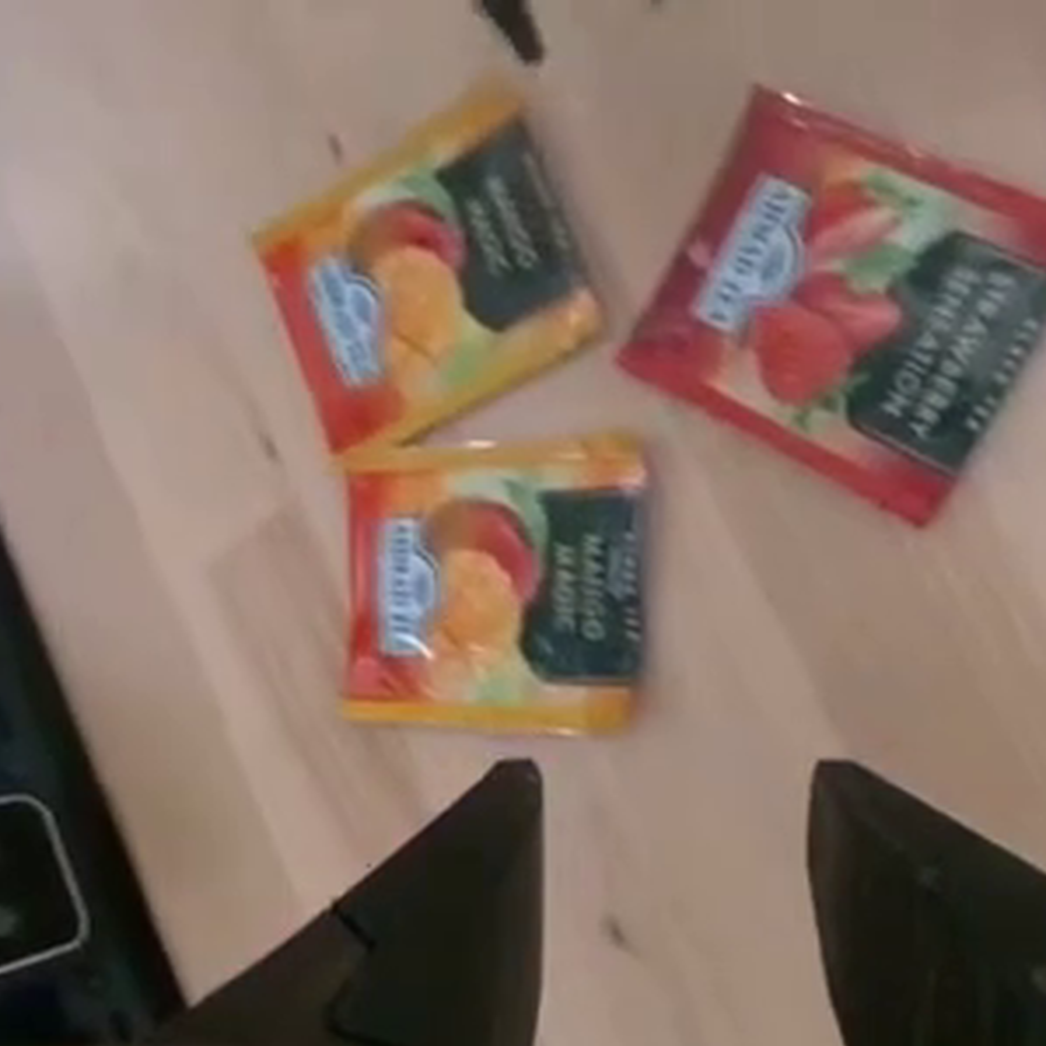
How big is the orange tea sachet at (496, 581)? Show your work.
Physical size ~ 6.4 cm
Opposite edges: (496, 446), (496, 729)
Size in the image = 729 - 446 = 283 px
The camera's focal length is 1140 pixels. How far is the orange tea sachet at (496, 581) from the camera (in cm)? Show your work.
Distance = focal length * physical size / size in the image = 1140 * 6.4 / 283 = 25.8 cm
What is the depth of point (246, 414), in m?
0.289
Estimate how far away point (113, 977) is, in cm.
29.4
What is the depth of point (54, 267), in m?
0.313
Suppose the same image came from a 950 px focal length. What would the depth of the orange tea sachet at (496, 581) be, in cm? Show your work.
Distance = focal length * physical size / size in the image = 950 * 6.4 / 283 = 21.5 cm
